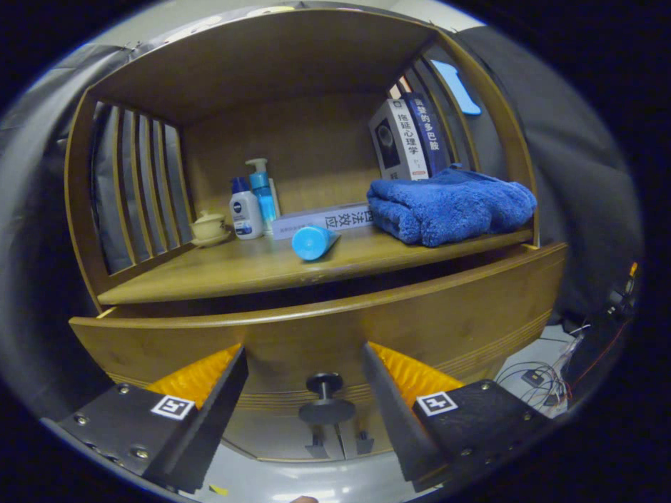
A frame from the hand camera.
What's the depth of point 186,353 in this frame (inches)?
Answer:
5.0 in
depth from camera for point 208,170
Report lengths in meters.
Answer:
0.529 m
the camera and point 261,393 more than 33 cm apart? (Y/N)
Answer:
N
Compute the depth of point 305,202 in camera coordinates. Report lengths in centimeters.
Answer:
58.1 cm
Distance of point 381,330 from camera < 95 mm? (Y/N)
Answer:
N
